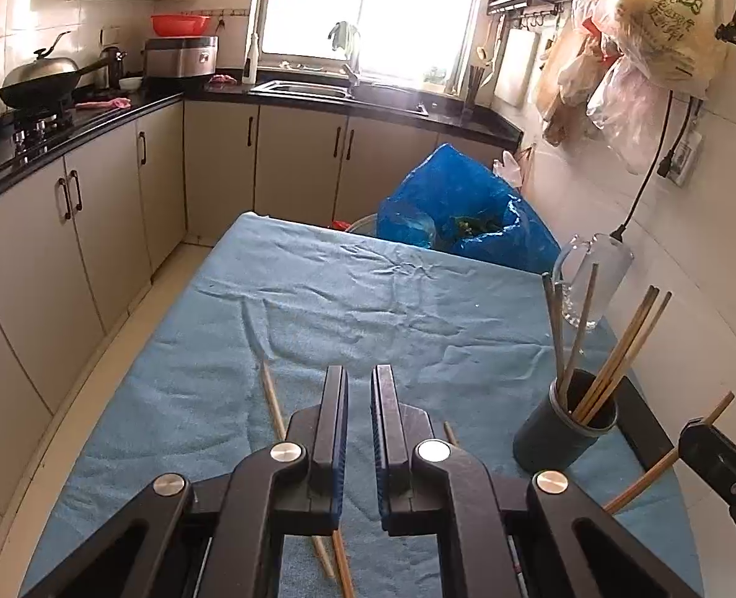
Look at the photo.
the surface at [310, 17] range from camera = 64.6 inches.
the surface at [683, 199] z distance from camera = 21.1 inches.
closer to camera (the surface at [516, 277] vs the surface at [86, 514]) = The surface at [86, 514].
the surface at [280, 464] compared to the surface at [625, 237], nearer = The surface at [280, 464].
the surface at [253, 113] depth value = 54.6 inches.
